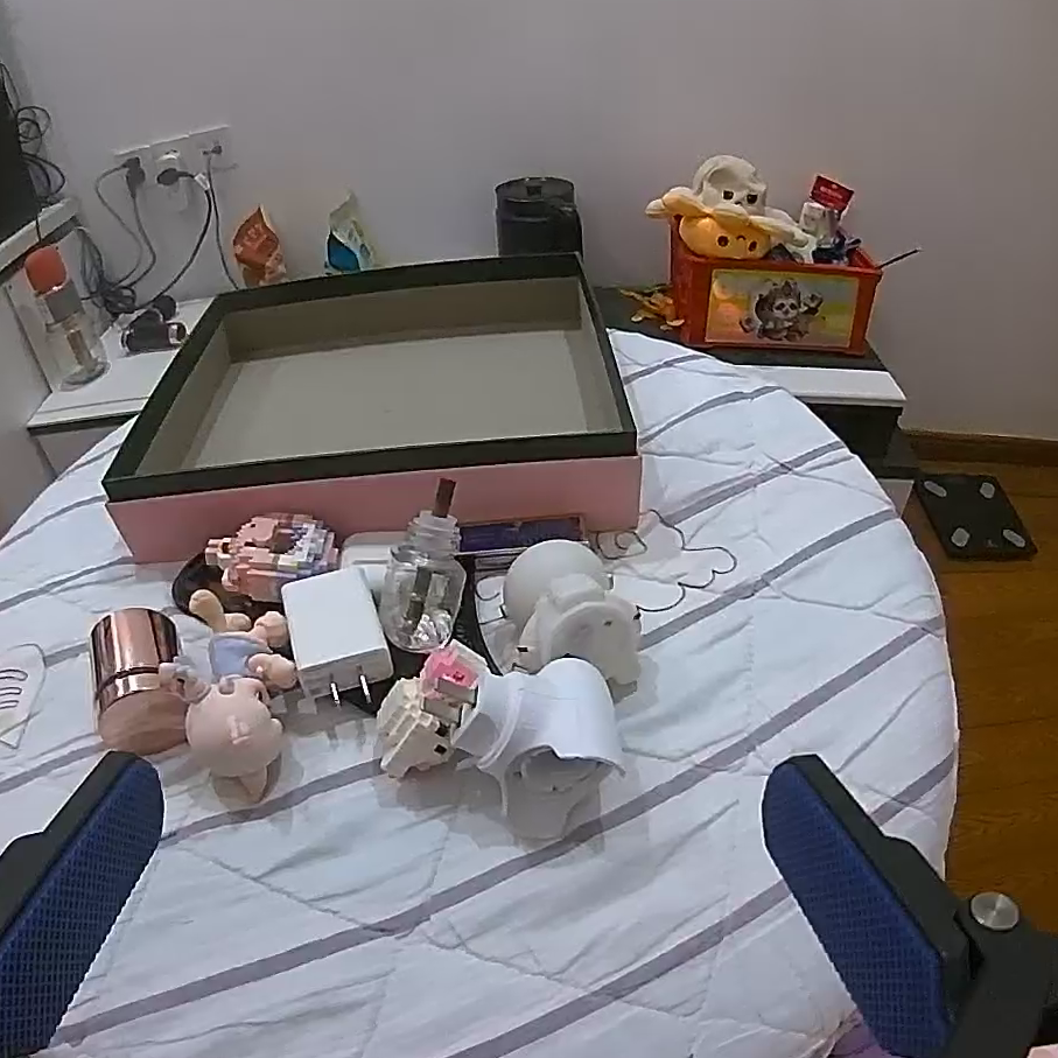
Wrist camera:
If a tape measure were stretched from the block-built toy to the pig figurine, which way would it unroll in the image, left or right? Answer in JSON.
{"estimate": "left"}

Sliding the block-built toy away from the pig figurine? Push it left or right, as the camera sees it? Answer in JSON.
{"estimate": "right"}

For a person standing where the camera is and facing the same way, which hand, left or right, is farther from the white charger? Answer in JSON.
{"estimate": "right"}

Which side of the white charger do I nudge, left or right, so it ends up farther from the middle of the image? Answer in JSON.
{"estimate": "right"}

